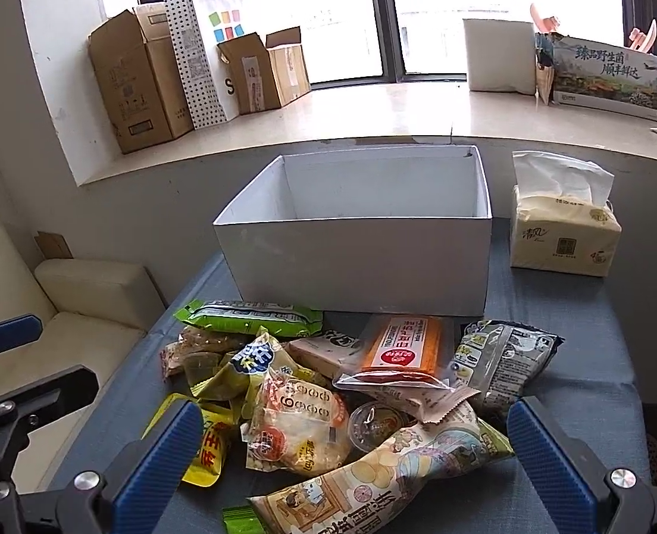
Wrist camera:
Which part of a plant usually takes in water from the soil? The roots
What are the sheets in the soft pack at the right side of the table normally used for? Wiping hands or faces
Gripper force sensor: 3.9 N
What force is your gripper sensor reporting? The gripper force sensor is reporting 3.9 N.
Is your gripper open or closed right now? My gripper is open, with its blue-padded fingers spread wide apart.
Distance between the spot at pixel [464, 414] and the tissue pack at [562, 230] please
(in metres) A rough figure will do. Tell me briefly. Looks like 0.26 m.
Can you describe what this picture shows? A pile of packaged snacks lies on a cloth-covered table in front of an open white box, with a tissue pack beside it and a window ledge holding cardboard boxes behind.
